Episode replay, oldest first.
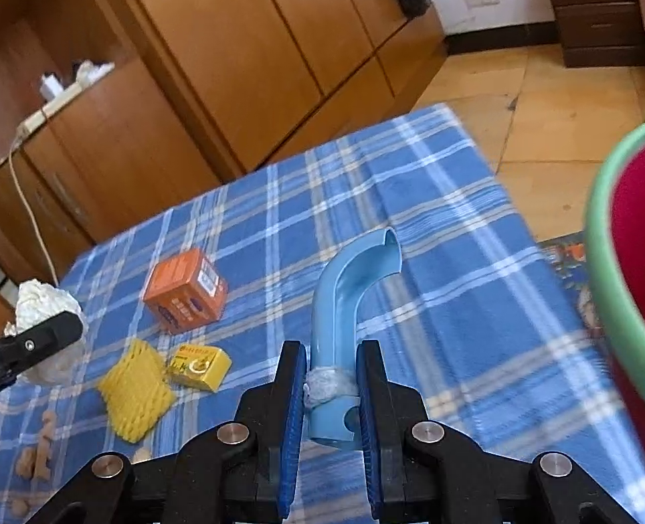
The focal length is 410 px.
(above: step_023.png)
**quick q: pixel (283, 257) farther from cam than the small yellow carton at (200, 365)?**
yes

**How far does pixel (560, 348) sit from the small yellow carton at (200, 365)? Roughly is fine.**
roughly 21 centimeters

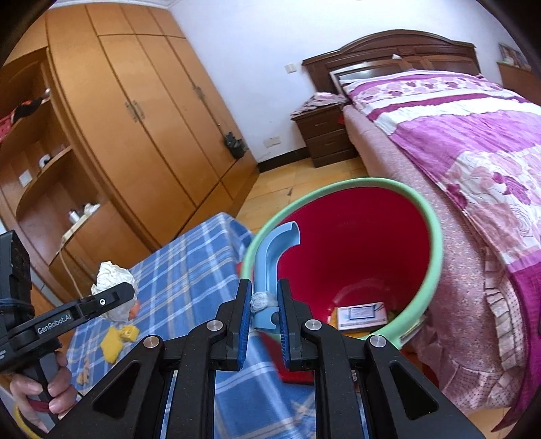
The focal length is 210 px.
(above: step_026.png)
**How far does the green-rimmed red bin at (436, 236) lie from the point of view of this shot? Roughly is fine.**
roughly 15 centimeters

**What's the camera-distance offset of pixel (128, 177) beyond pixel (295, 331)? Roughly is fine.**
roughly 80 centimeters

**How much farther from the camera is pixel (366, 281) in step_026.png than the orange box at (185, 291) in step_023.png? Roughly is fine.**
10 centimeters

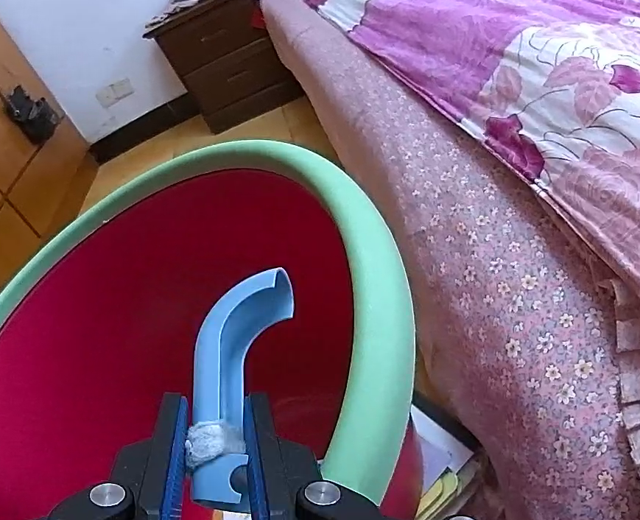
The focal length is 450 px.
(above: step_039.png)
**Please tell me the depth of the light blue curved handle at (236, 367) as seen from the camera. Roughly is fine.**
roughly 12 centimeters

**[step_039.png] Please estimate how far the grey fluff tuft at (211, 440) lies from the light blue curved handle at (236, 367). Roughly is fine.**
roughly 3 centimeters

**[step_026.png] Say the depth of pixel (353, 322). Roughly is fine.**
roughly 31 centimeters

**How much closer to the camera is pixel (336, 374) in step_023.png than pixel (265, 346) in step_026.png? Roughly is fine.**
10 centimeters

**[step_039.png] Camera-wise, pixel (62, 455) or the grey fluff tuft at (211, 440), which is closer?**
the grey fluff tuft at (211, 440)

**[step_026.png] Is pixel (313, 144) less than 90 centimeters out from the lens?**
no

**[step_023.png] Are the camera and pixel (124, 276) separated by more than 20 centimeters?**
yes

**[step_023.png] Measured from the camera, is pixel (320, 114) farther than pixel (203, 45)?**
yes

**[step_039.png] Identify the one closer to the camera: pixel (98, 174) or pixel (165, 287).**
pixel (165, 287)

